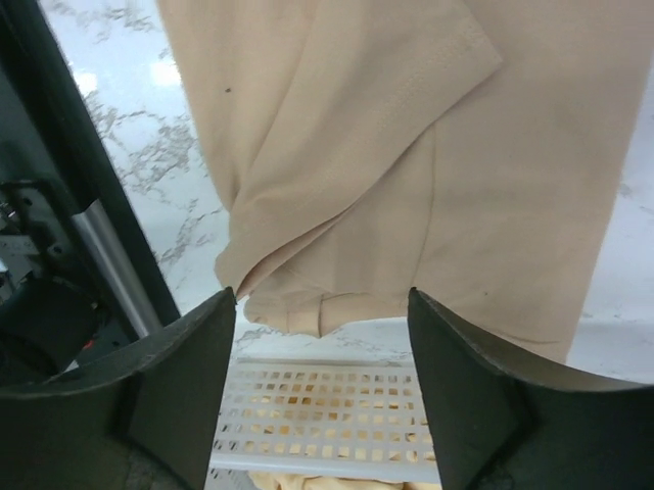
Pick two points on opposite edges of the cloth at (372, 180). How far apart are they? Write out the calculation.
Physical size: about 23.1 cm
Endpoints: (213, 180), (618, 180)
Size in the image = 618 - 213 = 405 px
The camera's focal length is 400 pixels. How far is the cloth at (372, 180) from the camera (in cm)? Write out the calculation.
Depth = focal length * physical size / size in the image = 400 * 23.1 / 405 = 22.8 cm
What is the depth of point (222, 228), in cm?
27.2
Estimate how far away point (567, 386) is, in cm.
6.4
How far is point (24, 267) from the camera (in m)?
0.303
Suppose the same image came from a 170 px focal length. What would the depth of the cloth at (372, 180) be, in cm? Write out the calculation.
Depth = focal length * physical size / size in the image = 170 * 23.1 / 405 = 9.7 cm
